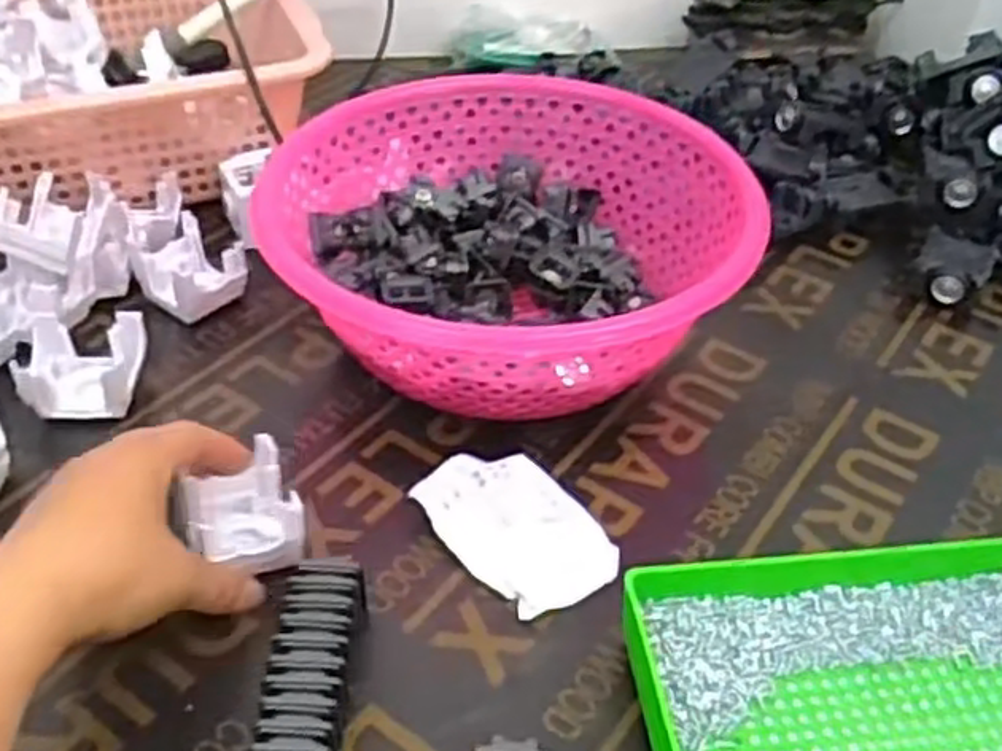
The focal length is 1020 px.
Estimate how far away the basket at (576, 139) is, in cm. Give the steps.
Endpoints: (249, 230), (770, 230)
Real size ≈ 29.2 cm
Apparent size = 770 - 249 = 521 px
Depth = focal length * real size / apparent size = 1020 * 29.2 / 521 = 57.2 cm
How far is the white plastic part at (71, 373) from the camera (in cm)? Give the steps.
Endpoints: (9, 363), (143, 363)
Real size ≈ 7.0 cm
Apparent size = 143 - 9 = 134 px
Depth = focal length * real size / apparent size = 1020 * 7.0 / 134 = 53.3 cm
